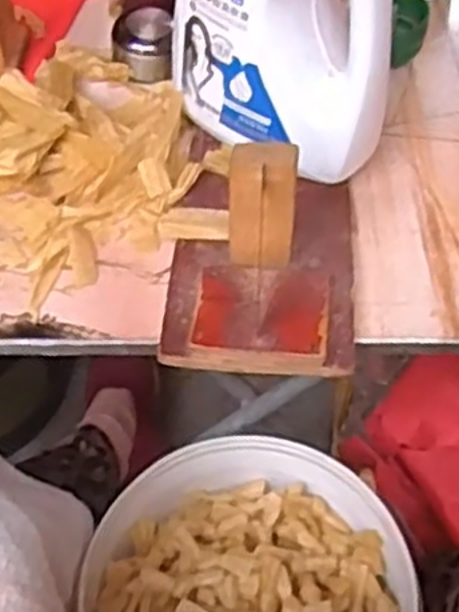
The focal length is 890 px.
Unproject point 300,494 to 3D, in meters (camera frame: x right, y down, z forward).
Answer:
(0.064, 0.167, 0.814)

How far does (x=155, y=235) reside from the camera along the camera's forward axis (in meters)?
0.615

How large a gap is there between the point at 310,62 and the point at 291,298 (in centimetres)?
16.1

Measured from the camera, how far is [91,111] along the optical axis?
2.237 feet

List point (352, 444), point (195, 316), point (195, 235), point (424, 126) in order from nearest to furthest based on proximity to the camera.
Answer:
1. point (195, 316)
2. point (195, 235)
3. point (424, 126)
4. point (352, 444)

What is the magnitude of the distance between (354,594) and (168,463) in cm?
18.9

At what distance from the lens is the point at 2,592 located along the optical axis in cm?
54.7

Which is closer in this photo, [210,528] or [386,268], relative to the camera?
[386,268]

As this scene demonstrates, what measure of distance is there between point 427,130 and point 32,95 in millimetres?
309

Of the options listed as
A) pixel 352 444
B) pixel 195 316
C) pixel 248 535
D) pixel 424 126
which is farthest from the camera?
pixel 352 444

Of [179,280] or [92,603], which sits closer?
[179,280]

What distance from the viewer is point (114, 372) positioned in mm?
1094

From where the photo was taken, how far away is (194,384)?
1.117 meters

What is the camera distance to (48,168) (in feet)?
2.153

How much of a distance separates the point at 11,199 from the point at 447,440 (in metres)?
0.569

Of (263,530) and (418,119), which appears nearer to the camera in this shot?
(418,119)

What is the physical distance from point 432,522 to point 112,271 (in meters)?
0.483

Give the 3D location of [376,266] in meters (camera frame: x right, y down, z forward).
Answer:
(0.100, -0.028, 0.602)

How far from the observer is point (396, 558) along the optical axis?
74.3cm

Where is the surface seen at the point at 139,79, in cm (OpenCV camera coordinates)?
(-7.5, -18.9, 72.8)

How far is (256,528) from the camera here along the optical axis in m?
0.795

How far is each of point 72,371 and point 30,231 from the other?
1.769ft

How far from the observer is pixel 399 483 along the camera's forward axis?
955 mm
